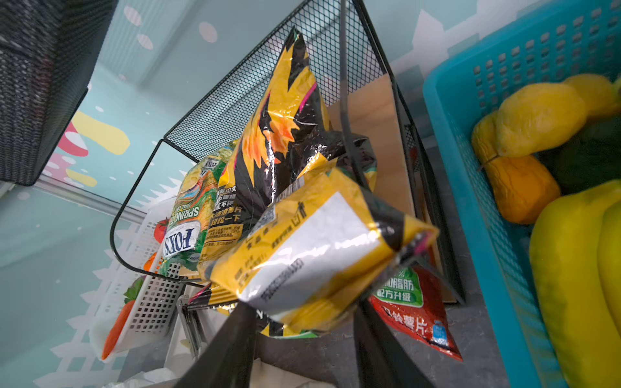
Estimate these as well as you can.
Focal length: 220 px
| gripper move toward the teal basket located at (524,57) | 22.6cm to the right, 9.8cm up and 18.8cm forward |
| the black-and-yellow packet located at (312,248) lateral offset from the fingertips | 0.4cm to the right |
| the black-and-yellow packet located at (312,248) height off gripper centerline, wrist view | 3.4cm up |
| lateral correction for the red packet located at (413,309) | Right |
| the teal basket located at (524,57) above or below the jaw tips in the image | Above |
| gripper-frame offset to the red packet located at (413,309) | 9.8cm to the right, 9.1cm down and 6.4cm forward |
